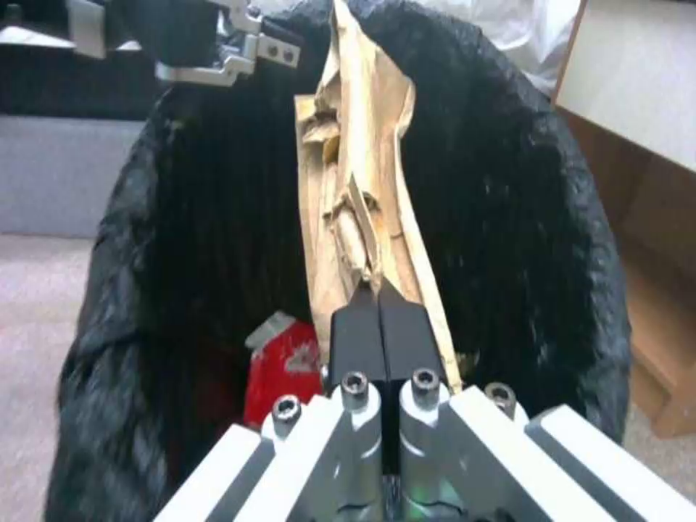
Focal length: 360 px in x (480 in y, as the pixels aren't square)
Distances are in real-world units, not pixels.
Prompt: Distance, the spot at pixel (136, 122) to the spot at pixel (18, 136)?
Response: 18.0 cm

Prompt: Is the spot at pixel (412, 57) nearer to the camera than the spot at pixel (377, 176), or the other way round?
Response: the spot at pixel (377, 176)

Prompt: Guess how far the spot at pixel (136, 122) is from the lens.
Response: 61.8 cm

